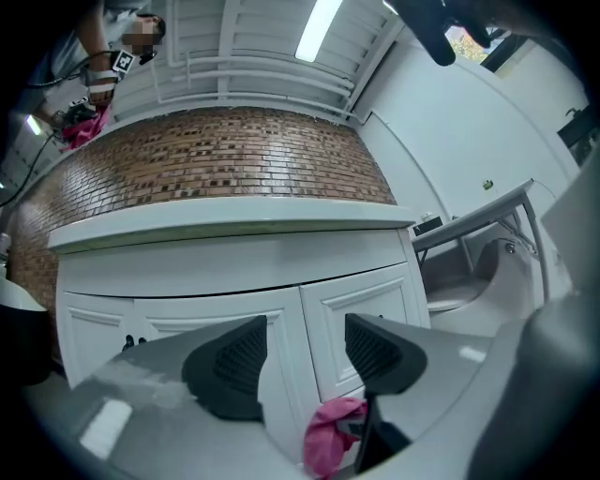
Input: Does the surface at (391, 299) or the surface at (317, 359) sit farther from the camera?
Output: surface at (391, 299)
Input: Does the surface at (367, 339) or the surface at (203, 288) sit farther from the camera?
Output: surface at (203, 288)
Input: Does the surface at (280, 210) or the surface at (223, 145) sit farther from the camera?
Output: surface at (223, 145)
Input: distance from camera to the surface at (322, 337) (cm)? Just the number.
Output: 20.7
